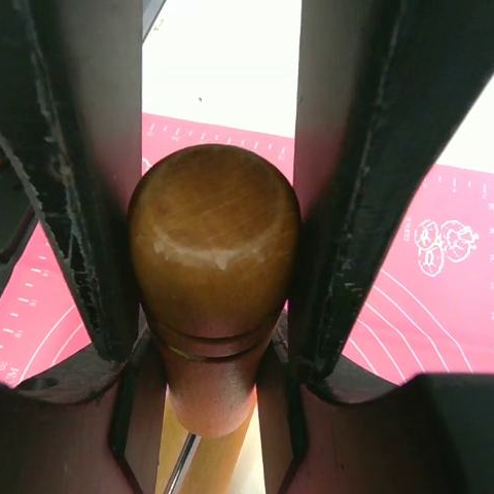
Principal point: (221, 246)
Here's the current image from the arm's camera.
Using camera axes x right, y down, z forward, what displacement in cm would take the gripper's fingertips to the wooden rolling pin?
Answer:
(0.2, -2.2, -8.7)
